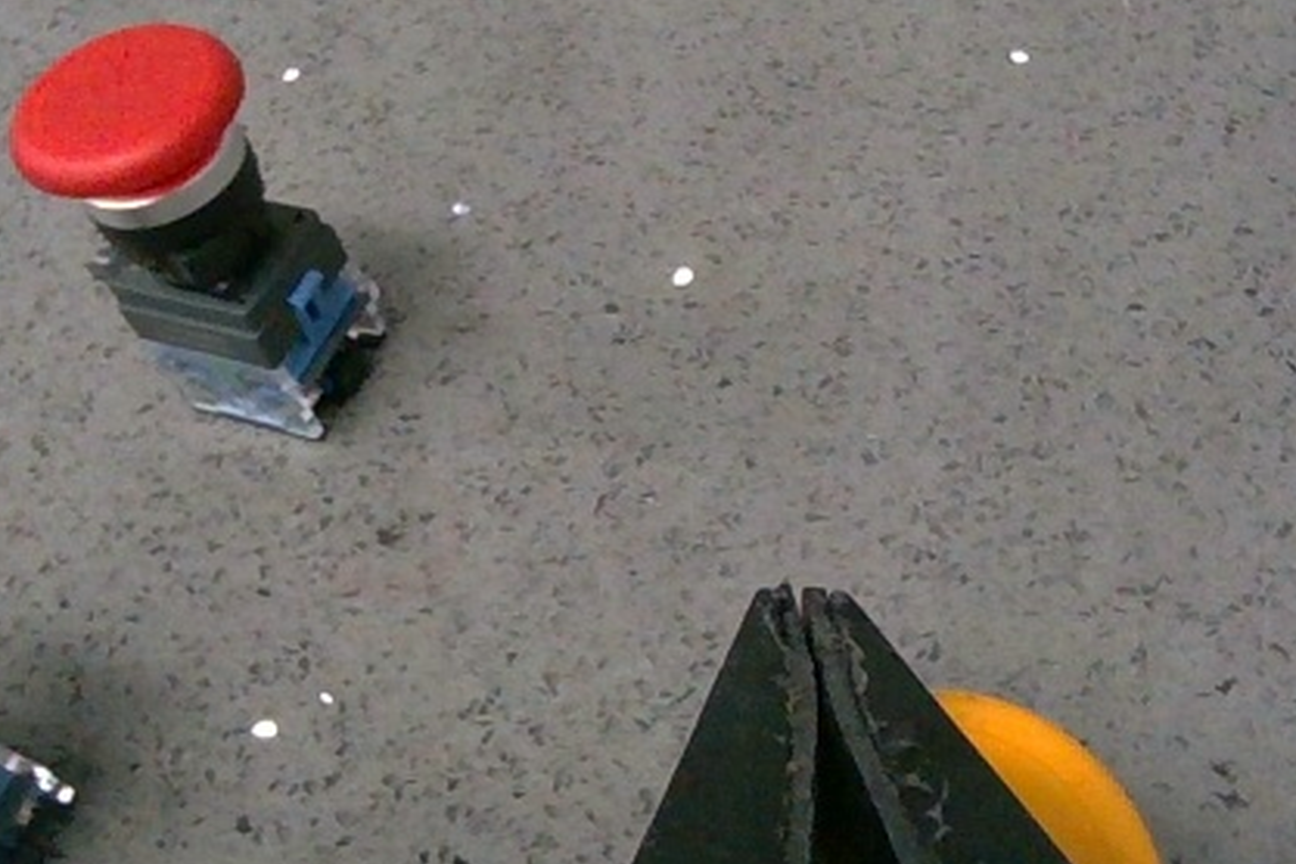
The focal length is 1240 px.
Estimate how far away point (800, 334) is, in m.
0.253
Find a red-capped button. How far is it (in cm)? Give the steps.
Location: (128, 116)
Endpoints: (17, 110), (237, 110)
Size in pixels = 237 - 17 = 220 px
Real size ≈ 3.7 cm
Depth = focal length · real size / size in pixels = 1240 · 3.7 / 220 = 20.9 cm
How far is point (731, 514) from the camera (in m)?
0.229
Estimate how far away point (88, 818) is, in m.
0.208
